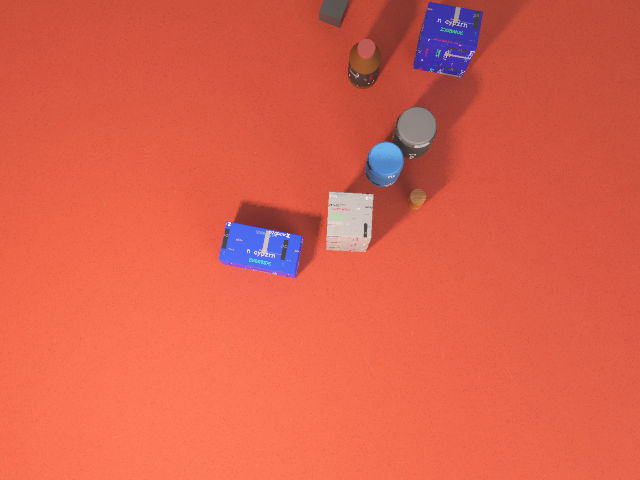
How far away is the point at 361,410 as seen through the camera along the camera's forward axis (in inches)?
64.81

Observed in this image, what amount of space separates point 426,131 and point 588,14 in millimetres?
419

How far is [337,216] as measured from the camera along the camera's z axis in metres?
1.49

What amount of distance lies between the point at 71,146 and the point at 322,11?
1.707 feet

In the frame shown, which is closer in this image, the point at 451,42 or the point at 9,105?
the point at 451,42

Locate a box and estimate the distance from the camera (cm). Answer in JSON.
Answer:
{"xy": [447, 39], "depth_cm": 156.0}

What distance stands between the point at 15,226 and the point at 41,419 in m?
0.35

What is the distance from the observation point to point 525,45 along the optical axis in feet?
5.68

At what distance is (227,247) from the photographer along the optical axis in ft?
5.26

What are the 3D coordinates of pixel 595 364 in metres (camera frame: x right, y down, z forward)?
(0.488, 0.221, 1.656)

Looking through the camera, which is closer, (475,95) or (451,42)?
(451,42)

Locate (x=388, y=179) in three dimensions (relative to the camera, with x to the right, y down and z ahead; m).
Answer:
(0.119, -0.105, 1.625)

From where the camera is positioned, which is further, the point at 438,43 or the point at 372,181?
the point at 372,181

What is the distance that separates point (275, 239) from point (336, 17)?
1.400ft

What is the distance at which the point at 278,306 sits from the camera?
167.0 centimetres

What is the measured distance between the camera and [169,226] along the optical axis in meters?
1.69

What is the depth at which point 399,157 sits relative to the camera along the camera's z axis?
62.99 inches

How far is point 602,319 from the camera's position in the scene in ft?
5.47
